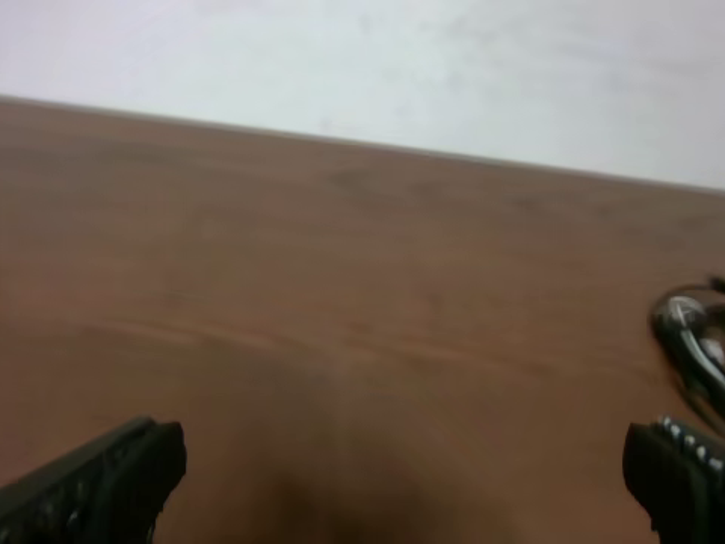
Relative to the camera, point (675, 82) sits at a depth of 53 centimeters.
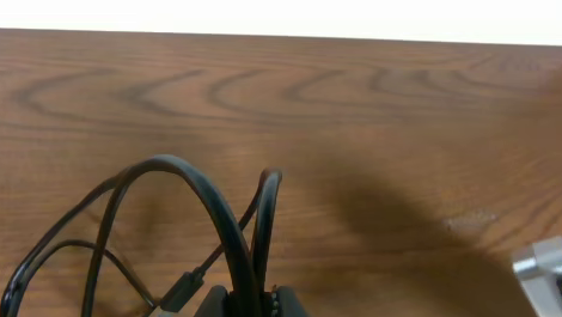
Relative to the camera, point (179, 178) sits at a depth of 40 centimeters.
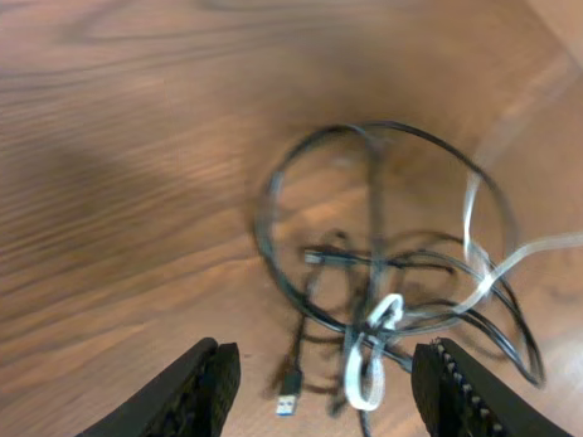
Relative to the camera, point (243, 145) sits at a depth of 36 centimeters.
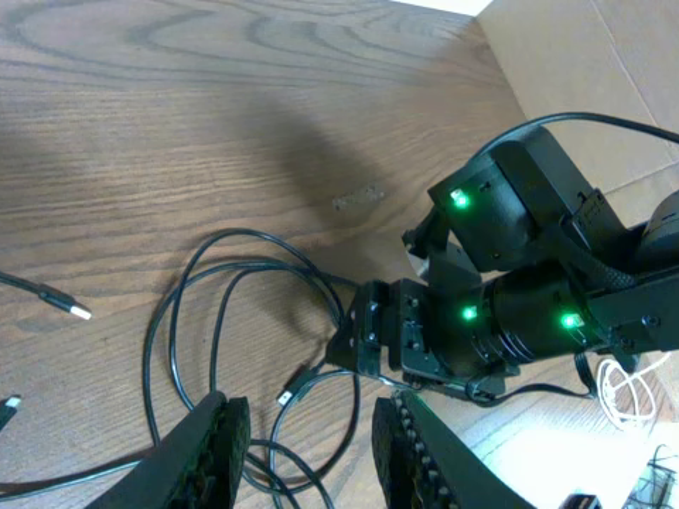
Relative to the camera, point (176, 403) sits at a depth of 33 centimeters.
